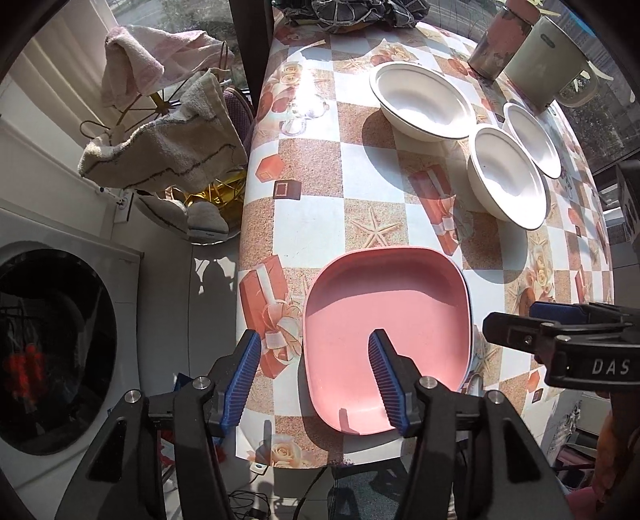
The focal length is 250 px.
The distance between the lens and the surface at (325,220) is 0.214 meters.
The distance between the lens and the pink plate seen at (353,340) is 0.191 meters.
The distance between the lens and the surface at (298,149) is 0.220 meters.
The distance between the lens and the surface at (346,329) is 0.191 meters.
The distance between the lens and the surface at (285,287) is 0.203 meters.
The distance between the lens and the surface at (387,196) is 0.224 meters.
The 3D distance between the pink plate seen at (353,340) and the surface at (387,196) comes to 0.138 meters.
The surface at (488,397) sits 0.060 meters from the camera.
